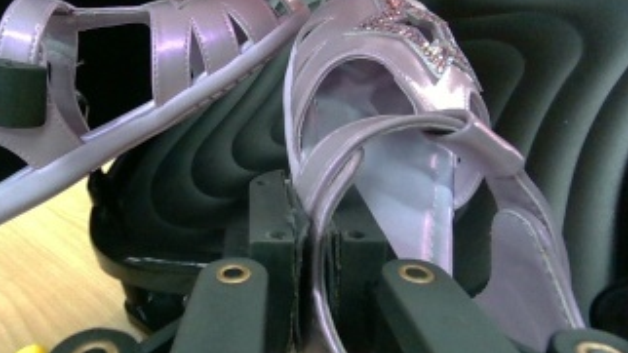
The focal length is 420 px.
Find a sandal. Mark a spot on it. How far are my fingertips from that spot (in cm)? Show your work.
Where the fingertips would meet: pixel (295, 213), depth ≈ 11.2 cm
Sandal: pixel (221, 28), depth ≈ 16.8 cm
Forward = object depth − fingertip depth = 16.8 − 11.2 = 5.6 cm
Right of the fingertips ≈ -2.5 cm
Down from the fingertips ≈ -6.9 cm
Total distance = √(forward² + right² + down²) = √(5.6² + (-2.5)² + (-6.9)²) = 9.2 cm
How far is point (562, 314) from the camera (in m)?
0.103
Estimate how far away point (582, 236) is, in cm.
16.9
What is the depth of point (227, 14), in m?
0.169
